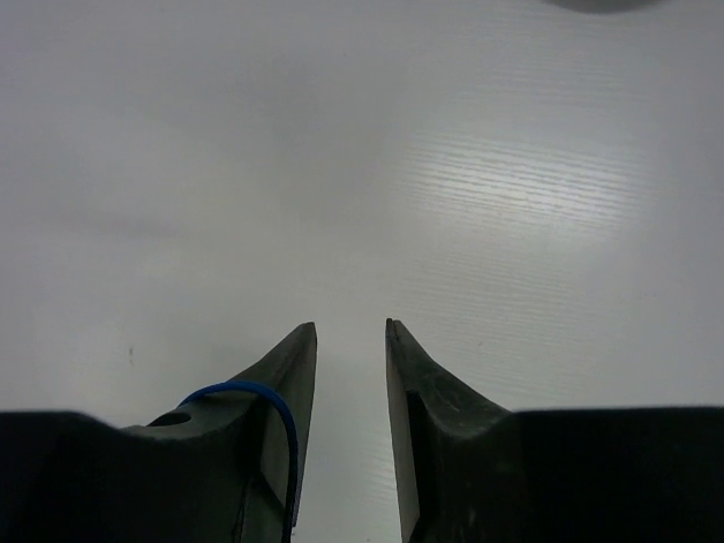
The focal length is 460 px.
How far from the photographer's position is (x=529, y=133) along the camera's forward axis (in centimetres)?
30.2

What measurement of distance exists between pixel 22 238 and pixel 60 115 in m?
0.096

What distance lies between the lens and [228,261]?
0.323 metres

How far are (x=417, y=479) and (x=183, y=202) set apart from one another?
30.5cm

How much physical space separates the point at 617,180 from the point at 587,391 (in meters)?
0.140

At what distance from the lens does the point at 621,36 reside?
29.7 centimetres

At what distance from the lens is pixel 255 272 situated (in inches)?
12.63

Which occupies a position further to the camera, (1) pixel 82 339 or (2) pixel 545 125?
(1) pixel 82 339

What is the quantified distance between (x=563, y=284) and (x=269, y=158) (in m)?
0.218

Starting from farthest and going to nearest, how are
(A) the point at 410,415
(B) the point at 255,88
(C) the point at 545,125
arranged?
(B) the point at 255,88 → (C) the point at 545,125 → (A) the point at 410,415

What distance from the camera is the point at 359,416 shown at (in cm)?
31.1

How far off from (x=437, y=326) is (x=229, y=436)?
0.830 ft

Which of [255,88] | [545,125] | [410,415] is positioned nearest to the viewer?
[410,415]

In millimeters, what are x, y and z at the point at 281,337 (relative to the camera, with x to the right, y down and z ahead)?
(-56, 46, 318)

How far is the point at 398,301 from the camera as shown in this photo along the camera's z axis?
0.309 meters

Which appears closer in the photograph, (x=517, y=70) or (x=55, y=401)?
(x=517, y=70)

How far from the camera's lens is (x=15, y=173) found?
0.342 meters

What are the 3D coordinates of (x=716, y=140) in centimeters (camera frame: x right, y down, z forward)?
(22.9, -8.5, 28.9)

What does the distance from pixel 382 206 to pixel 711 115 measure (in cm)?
22.1

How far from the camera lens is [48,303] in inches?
13.27

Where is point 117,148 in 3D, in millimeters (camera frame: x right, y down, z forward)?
(-180, -91, 334)

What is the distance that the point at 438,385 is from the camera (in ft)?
0.298

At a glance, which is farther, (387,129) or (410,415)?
(387,129)
